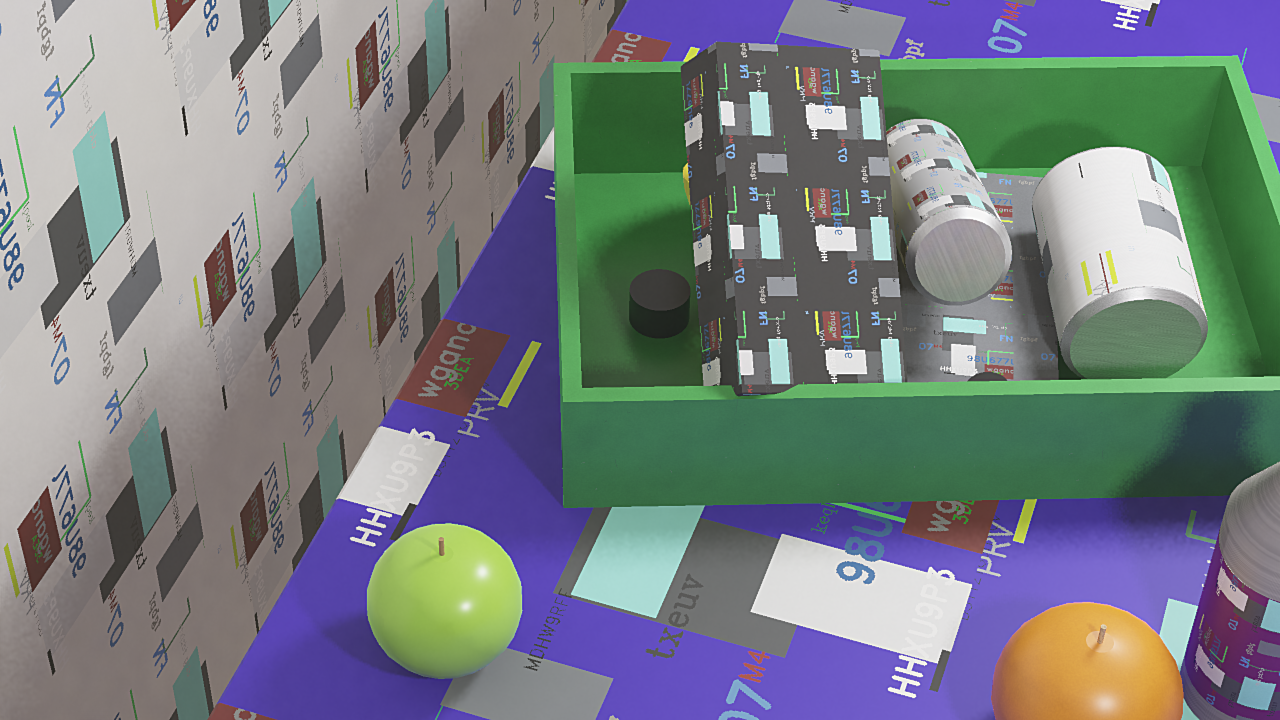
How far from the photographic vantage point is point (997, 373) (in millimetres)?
1218

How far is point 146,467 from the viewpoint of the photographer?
1.59 meters

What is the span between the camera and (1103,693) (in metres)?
1.04

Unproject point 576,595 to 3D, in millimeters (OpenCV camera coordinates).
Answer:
(-30, 113, 1165)

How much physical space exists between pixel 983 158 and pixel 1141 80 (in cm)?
9.8

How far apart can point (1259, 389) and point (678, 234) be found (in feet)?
1.11

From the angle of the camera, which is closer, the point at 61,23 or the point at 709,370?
the point at 709,370

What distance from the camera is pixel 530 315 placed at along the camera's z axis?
1302 millimetres

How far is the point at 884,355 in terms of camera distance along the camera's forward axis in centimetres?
118.4

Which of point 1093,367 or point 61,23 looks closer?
point 1093,367

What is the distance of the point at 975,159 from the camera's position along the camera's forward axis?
1386 mm

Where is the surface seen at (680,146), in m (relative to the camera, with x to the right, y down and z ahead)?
(0.023, -0.120, 1.370)

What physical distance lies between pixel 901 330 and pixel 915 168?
0.10 meters

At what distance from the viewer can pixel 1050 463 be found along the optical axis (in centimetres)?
119.7

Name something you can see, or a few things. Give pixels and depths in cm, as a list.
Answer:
- cap (659,303): 127.6 cm
- box (792,217): 117.7 cm

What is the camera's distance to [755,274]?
3.818 ft

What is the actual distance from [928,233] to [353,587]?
12.92 inches
